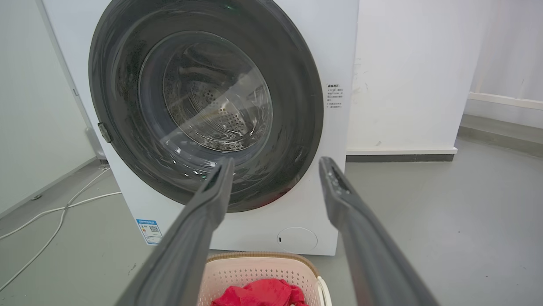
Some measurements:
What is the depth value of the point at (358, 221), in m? Approximately 0.076 m.
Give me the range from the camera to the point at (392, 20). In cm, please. Approximately 86.2 cm.
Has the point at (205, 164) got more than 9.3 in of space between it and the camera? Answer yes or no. Yes.
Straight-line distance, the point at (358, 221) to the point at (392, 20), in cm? Approximately 107.7 cm.
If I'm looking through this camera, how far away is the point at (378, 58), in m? Approximately 0.936 m.
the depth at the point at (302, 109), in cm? Approximately 39.6 cm.
